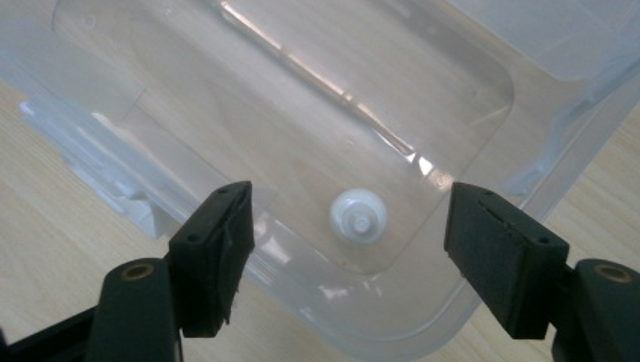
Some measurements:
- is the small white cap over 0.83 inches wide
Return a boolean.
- True
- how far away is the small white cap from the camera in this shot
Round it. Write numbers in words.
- Nine inches
